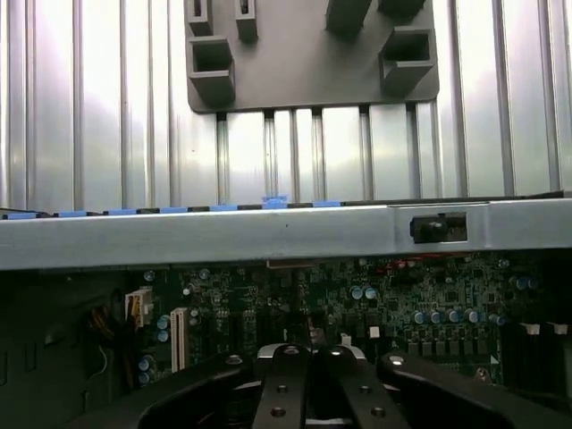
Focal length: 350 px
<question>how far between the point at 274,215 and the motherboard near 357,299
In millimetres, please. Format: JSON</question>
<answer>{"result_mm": 171}</answer>
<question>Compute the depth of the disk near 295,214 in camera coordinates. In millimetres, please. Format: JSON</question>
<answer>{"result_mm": null}</answer>
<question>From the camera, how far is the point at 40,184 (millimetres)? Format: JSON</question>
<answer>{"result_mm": 286}</answer>
